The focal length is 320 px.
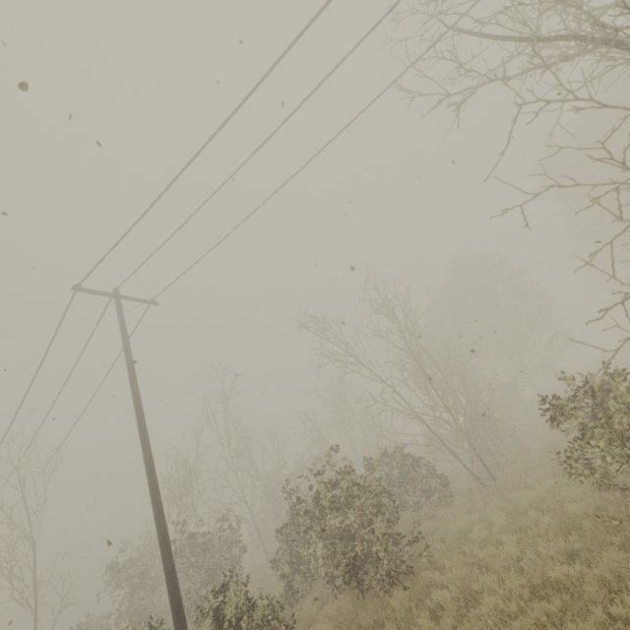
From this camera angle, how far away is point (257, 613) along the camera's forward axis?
7508 millimetres

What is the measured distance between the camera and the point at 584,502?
7.09 meters

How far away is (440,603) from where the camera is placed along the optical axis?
670cm

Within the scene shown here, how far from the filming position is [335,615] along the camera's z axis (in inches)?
322

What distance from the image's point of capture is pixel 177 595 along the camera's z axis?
25.2ft

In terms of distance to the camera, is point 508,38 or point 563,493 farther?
point 563,493

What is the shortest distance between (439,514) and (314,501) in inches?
204

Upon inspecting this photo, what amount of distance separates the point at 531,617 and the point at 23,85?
8705 millimetres

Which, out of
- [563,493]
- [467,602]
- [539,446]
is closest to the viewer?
[467,602]

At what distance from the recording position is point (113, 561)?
699 inches

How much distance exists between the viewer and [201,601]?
14367 millimetres

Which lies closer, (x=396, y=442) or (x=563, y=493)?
(x=563, y=493)

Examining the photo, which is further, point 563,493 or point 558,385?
point 558,385

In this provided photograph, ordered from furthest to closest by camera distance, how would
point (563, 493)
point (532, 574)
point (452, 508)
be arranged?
1. point (452, 508)
2. point (563, 493)
3. point (532, 574)

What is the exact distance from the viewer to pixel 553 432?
1488cm

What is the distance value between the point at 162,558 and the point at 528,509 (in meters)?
9.35

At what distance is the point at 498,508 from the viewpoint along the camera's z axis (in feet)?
30.5

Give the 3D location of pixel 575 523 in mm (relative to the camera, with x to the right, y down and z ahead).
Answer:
(5757, 4603, 6965)

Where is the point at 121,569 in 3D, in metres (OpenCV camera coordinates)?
(-10.75, 14.14, 17.50)

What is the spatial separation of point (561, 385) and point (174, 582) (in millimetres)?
32085

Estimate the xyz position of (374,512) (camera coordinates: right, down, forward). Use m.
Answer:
(1.82, 6.02, 9.61)

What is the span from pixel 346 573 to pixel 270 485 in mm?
13291
